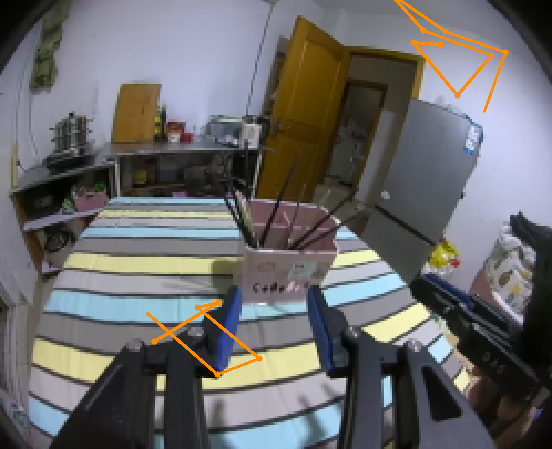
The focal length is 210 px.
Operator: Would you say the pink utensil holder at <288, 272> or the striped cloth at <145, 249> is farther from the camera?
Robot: The striped cloth.
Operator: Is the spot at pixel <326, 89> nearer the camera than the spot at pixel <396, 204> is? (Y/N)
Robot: N.
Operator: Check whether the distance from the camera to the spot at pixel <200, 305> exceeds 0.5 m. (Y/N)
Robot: N.
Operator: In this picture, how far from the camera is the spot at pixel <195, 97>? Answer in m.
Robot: 1.302 m.
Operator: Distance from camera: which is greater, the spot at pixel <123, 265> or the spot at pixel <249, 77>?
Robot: The spot at pixel <249, 77>.
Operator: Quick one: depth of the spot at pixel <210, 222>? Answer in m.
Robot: 0.513 m.
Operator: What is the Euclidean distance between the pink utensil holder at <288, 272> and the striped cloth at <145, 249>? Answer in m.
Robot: 0.285 m.
